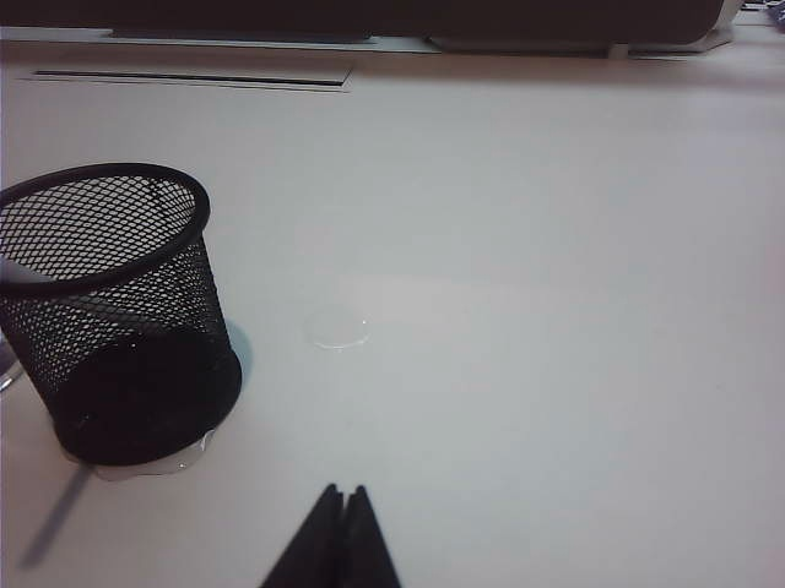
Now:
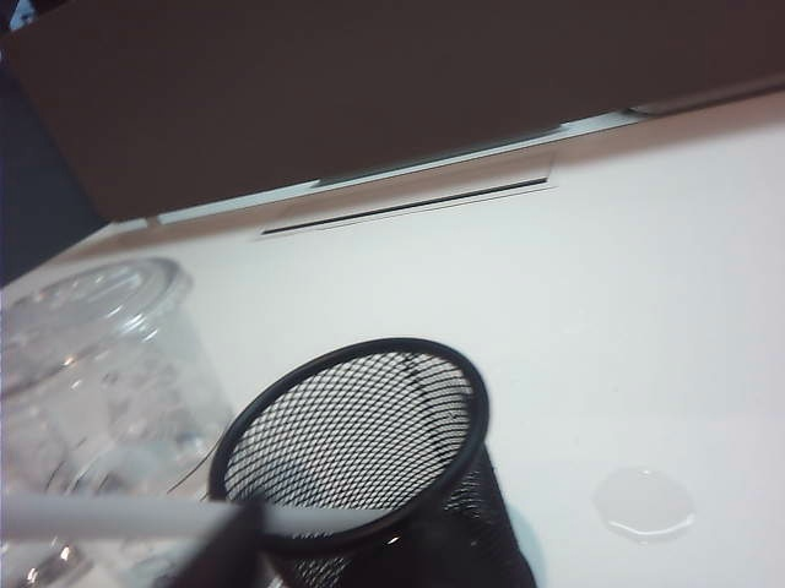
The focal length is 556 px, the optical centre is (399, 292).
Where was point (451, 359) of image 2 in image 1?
[186, 184]
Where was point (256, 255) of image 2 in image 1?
[23, 94]
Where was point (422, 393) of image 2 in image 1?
[163, 215]
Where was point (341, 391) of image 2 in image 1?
[87, 204]
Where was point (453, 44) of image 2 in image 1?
out of view
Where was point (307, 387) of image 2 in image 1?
[52, 194]
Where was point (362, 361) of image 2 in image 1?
[110, 180]
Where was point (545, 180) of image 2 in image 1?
[340, 84]
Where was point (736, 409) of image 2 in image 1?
[418, 275]
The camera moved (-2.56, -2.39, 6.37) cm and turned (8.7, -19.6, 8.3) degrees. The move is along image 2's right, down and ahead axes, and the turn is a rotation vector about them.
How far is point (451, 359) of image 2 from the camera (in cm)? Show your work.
Same point in image 1: (186, 184)
Lens distortion: small
Without the rotation = (186, 184) rotated by (-8.7, 19.6, -8.3) degrees = (381, 291)
Parallax in x = 381 − 451 = -70 px
Pixels from centre = 381 − 399 = -18 px
Depth = (focal length × move right − pixels from centre × move ahead) ÷ parallax = (556 × (-2.56) − (-18) × 6.37) ÷ (-70) = (-1423.36 − (-114.66)) ÷ (-70) = -1308.7 ÷ (-70) = 18.7 cm
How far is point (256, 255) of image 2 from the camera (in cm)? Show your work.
Same point in image 1: (23, 94)
Lens distortion: small
Without the rotation = (23, 94) rotated by (-8.7, 19.6, -8.3) degrees = (249, 240)
Parallax in y = 240 − 255 = -15 px
Pixels from centre = 240 − 292 = -52 px
Depth = (focal length × move down − pixels from centre × move ahead) ÷ parallax = (556 × (-2.39) − (-52) × 6.37) ÷ (-15) = (-1328.84 − (-331.24)) ÷ (-15) = -997.6 ÷ (-15) = 66.5 cm
